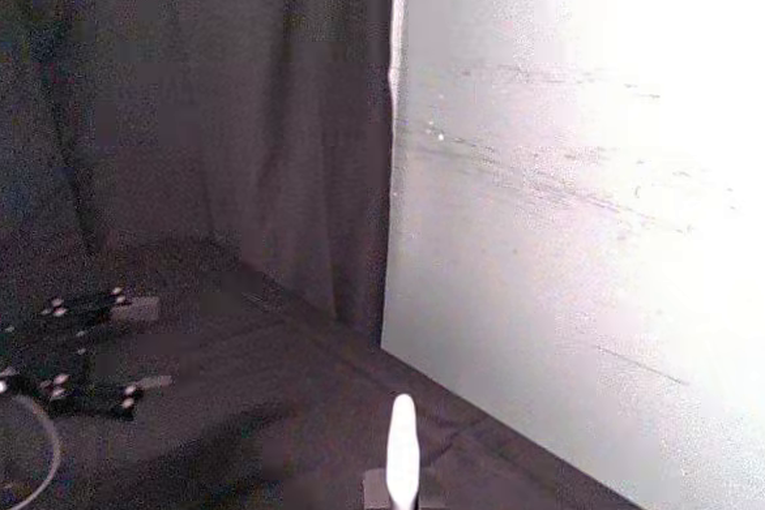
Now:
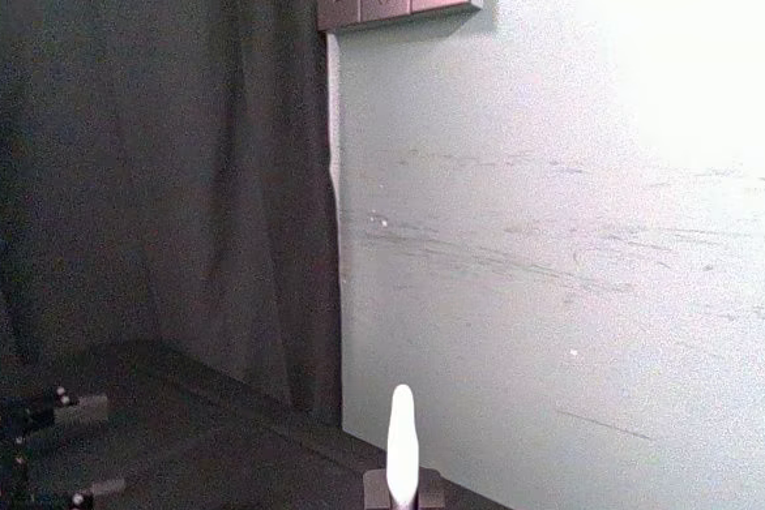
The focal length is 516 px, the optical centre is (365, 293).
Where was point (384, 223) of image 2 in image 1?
[440, 137]
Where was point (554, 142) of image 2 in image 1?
[635, 61]
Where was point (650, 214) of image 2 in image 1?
[730, 152]
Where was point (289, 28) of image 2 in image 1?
out of view
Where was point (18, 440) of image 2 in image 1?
[80, 332]
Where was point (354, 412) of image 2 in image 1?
[394, 325]
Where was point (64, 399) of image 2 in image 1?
[120, 299]
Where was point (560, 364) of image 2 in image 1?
[604, 300]
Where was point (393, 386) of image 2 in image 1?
[434, 302]
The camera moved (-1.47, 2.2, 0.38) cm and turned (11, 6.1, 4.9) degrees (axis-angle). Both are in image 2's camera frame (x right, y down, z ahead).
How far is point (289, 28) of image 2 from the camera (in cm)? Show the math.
Same point in image 1: out of view, so can't triangulate
Depth ≈ 78.9 cm
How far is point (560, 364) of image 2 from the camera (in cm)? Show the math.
Same point in image 1: (604, 300)
Lens distortion: small
Corrected for the turn = (604, 300) rotated by (-11, -6.1, -4.9) degrees = (547, 380)
Parallax in y = 380 - 364 = 16 px
Pixels from centre = 380 - 293 = 87 px
Depth = (focal length · move down - pixels from centre · move ahead) / parallax = (516 · 2.2 - 87 · 0.38) / 16 = (1135.2 - 33.06) / 16 = 1102.14 / 16 = 68.9 cm
